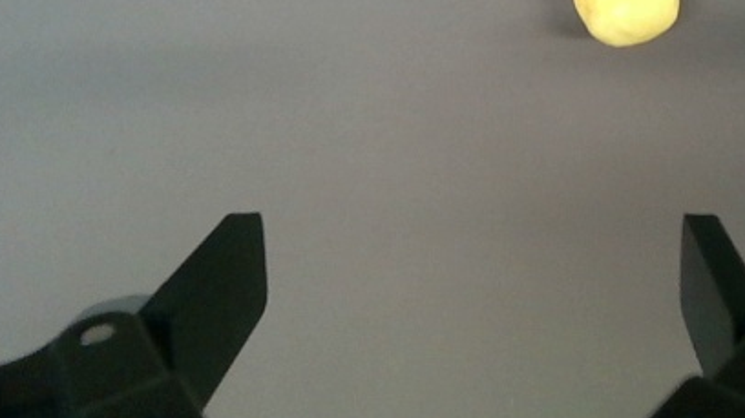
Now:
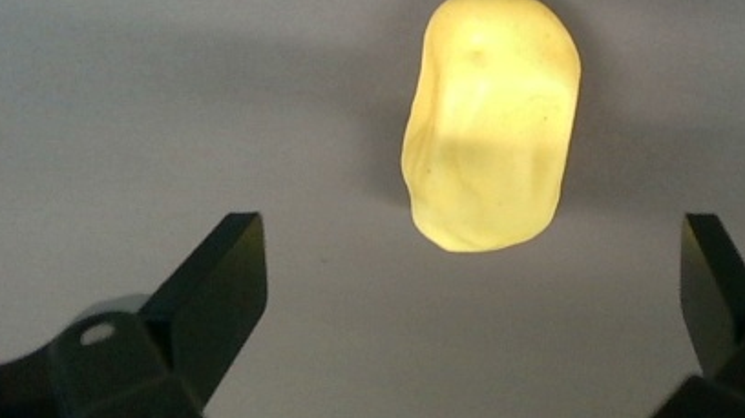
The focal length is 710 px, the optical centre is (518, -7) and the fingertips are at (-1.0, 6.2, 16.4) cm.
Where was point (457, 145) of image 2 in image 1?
out of view
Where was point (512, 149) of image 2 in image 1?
out of view
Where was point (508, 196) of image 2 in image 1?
out of view
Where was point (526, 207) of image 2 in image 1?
[660, 3]
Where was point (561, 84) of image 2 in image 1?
out of view
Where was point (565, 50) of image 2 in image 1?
out of view
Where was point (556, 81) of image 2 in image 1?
out of view
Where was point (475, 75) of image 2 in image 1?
out of view
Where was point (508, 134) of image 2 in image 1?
out of view
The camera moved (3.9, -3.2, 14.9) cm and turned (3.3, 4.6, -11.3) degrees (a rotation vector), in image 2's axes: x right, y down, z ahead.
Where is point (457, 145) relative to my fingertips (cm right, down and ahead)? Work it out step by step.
Same point in image 1: out of view, so can't triangulate
Depth ≈ 22.8 cm
Right of the camera = (x − centre x) × depth ÷ focal length = (457 − 518) × 22.8 ÷ 710 = -2.0 cm
Down from the camera = (y − centre y) × depth ÷ focal length = (145 − (-7)) × 22.8 ÷ 710 = 4.9 cm
Offset = (right, down, depth) − fingertips = (-2.0, 4.9, 22.8) − (-1.0, 6.2, 16.4) = (-1.0, -1.3, 6.4) cm
Between the fingers? no
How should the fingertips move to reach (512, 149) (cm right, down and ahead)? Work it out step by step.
Same point in image 1: out of view, so can't triangulate
Depth ≈ 22.9 cm
Right of the camera = (x − centre x) × depth ÷ focal length = (512 − 518) × 22.9 ÷ 710 = -0.2 cm
Down from the camera = (y − centre y) × depth ÷ focal length = (149 − (-7)) × 22.9 ÷ 710 = 5.0 cm
Offset = (right, down, depth) − fingertips = (-0.2, 5.0, 22.9) − (-1.0, 6.2, 16.4) = (0.8, -1.2, 6.5) cm
Between the fingers? no
